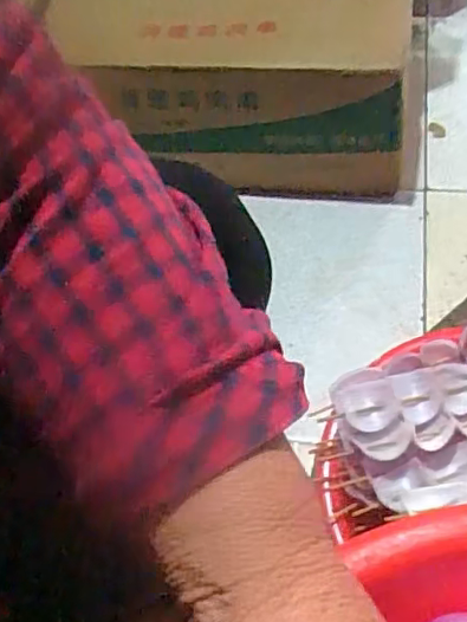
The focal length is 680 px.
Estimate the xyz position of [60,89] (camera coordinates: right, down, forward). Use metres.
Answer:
(-0.061, -0.079, 0.248)

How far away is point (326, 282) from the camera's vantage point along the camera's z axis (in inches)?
33.04

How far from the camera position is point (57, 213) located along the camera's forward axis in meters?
0.236

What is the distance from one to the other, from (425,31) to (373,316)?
0.513 metres

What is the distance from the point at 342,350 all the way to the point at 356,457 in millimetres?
223

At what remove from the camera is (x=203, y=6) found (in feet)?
2.701

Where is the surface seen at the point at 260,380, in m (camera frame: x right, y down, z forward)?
(0.009, 0.023, 0.227)

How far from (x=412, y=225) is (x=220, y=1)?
0.357 meters

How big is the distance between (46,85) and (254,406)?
0.437 feet

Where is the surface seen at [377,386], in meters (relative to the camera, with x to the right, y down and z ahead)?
(0.128, 0.067, 0.597)

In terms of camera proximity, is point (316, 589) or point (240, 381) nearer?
point (316, 589)

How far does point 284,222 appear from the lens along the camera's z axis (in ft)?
2.940

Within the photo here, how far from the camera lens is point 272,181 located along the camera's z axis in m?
0.904

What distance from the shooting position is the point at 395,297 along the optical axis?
0.809 metres

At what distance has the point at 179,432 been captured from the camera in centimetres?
21.2

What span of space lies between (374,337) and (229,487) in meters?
0.598

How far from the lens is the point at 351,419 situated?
58.7 cm

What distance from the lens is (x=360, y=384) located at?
605mm

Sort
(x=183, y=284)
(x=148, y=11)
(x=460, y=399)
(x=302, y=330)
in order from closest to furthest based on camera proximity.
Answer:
(x=183, y=284) < (x=460, y=399) < (x=302, y=330) < (x=148, y=11)

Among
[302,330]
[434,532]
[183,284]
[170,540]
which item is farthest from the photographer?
[302,330]

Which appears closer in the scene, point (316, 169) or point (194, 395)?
point (194, 395)

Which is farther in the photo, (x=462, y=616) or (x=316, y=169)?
(x=316, y=169)

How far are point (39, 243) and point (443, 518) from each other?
0.219 m
